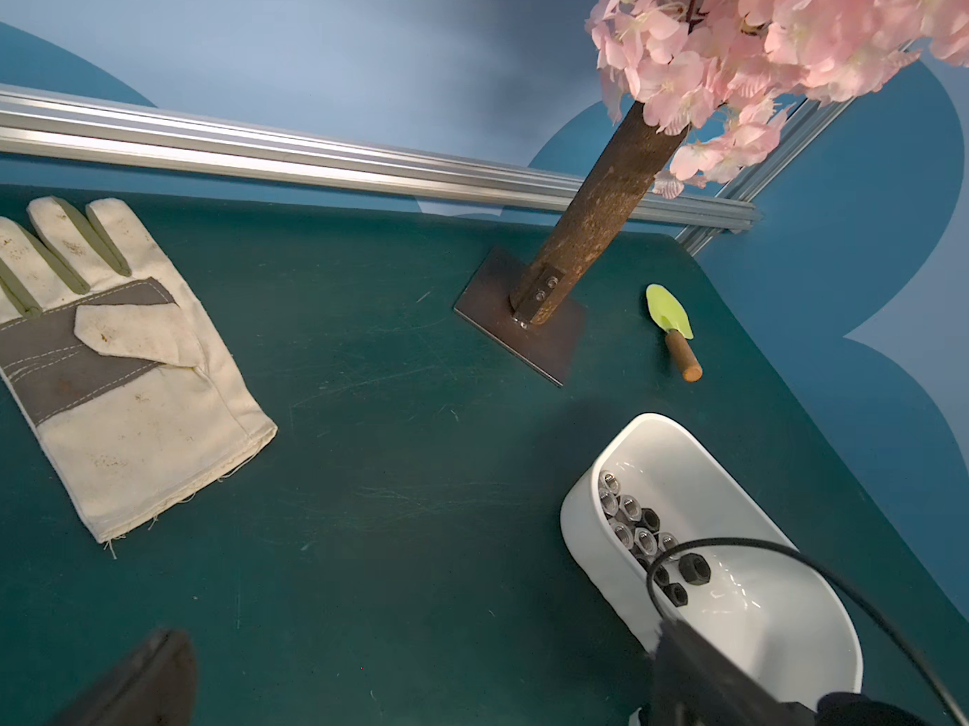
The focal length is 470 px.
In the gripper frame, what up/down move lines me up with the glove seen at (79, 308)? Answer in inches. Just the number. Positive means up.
-1.2
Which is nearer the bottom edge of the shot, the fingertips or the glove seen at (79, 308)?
the fingertips
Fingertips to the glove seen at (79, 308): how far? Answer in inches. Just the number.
13.8
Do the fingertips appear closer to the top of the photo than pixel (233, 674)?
yes
